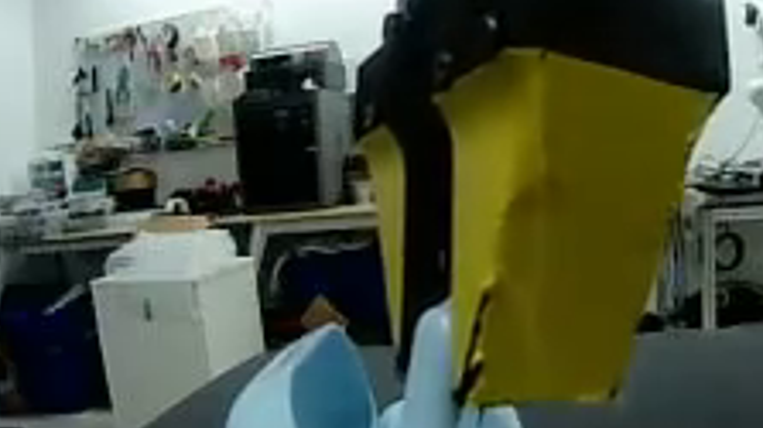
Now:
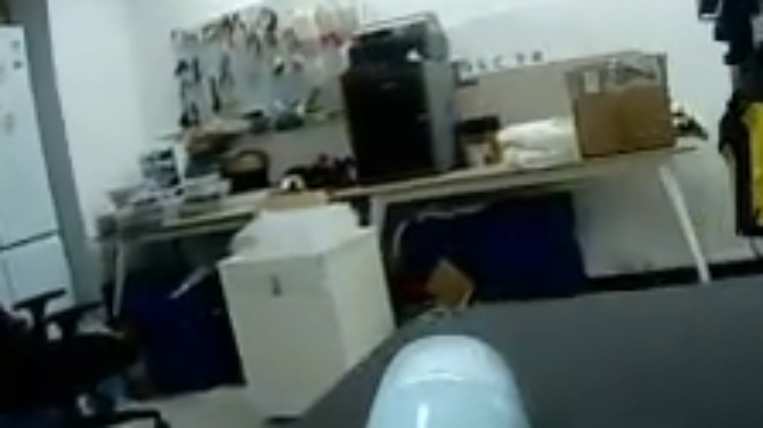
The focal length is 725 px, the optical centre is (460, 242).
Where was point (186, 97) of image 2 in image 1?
[81, 107]
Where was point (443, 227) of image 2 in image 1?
[323, 263]
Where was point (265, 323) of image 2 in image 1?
[134, 348]
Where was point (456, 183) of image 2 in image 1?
[339, 218]
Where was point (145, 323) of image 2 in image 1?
[16, 337]
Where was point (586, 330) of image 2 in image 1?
hidden
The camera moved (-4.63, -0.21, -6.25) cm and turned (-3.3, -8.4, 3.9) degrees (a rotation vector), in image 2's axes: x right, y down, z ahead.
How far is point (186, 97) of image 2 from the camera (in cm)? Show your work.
In image 1: (81, 107)
Lens distortion: too large to triangulate
Depth by eye ≈ 364.4 cm
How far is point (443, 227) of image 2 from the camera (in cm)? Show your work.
In image 1: (323, 263)
Lens distortion: small
Corrected for the turn = (323, 263) rotated by (3.3, 8.4, -3.9) degrees = (431, 227)
Disparity in x = 431 - 443 = -12 px
Pixels from centre = 431 - 460 = -29 px
Depth = (focal length × move right - pixels from centre × move ahead) / disparity = (725 × (-4.63) - (-29) × (-6.25)) / (-12) = (-3356.75 - 181.25) / (-12) = -3538 / (-12) = 294.8 cm
